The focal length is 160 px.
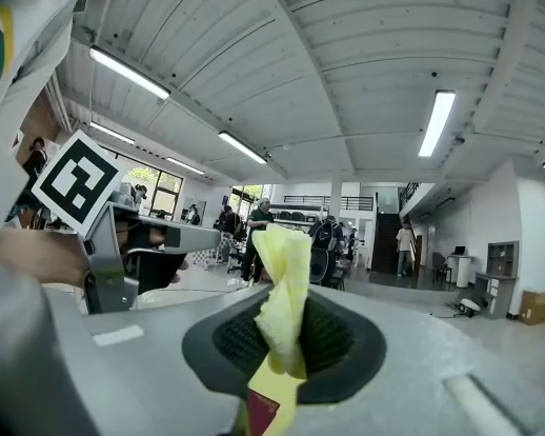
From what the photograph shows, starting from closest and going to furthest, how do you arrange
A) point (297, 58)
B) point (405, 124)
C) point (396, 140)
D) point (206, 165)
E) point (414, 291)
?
point (297, 58)
point (405, 124)
point (396, 140)
point (414, 291)
point (206, 165)

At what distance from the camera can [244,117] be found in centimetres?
236.0

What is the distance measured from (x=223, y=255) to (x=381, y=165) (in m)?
4.451

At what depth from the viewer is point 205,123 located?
233.8cm

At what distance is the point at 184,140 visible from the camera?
10.937ft

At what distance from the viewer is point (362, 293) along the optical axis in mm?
2929

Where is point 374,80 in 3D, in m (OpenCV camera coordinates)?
(1.088, -1.511, 1.162)

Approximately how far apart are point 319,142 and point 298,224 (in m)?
1.853

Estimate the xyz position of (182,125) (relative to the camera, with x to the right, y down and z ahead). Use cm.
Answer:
(-188.1, -183.3, 274.4)

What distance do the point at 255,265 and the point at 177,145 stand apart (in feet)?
11.684

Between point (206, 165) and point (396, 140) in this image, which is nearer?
point (396, 140)

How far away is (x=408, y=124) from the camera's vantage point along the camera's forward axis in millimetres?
1561

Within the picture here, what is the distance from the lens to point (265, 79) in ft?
5.061

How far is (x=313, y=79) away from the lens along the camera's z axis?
1269mm

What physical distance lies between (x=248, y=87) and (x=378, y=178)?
322.7 cm

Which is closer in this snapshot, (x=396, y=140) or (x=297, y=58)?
(x=297, y=58)

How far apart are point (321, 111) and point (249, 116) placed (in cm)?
115.9

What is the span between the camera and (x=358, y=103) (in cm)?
156.6

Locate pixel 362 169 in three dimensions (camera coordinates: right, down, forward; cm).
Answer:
(210.0, -113.9, 324.2)

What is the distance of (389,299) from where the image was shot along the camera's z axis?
260.8cm

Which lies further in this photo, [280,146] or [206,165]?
[206,165]

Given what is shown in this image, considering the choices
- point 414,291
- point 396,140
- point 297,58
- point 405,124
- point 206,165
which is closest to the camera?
point 297,58

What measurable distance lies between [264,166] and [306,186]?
5.457 feet
